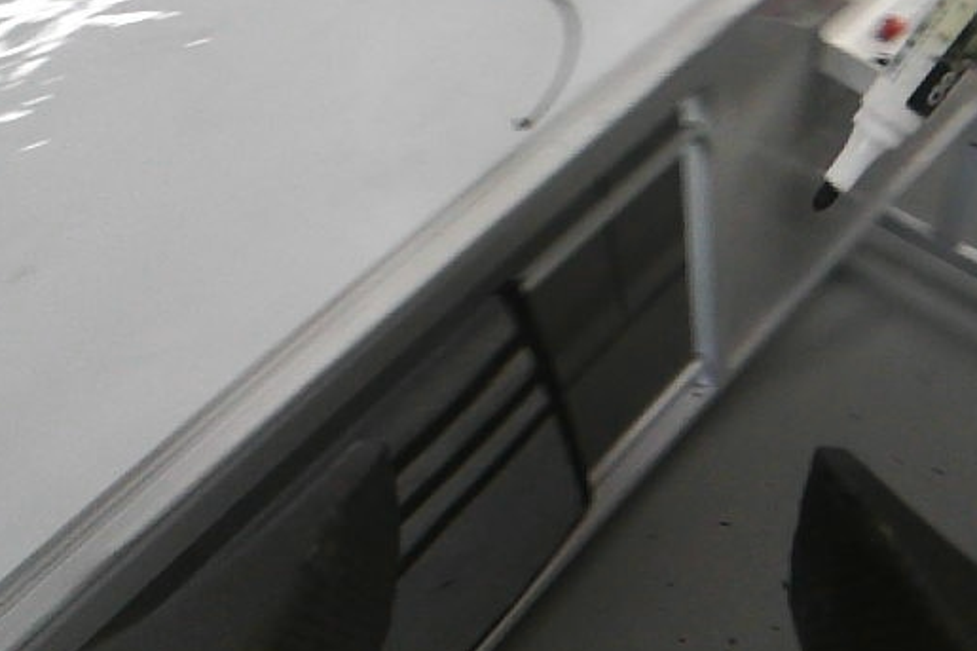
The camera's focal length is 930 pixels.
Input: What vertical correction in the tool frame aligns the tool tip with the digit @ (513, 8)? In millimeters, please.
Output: up 32 mm
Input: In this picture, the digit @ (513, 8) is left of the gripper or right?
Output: left
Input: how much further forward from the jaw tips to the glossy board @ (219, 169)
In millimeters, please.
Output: approximately 192 mm
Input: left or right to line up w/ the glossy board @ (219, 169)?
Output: left
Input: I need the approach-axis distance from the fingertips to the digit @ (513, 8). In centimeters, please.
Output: approximately 26.1 cm
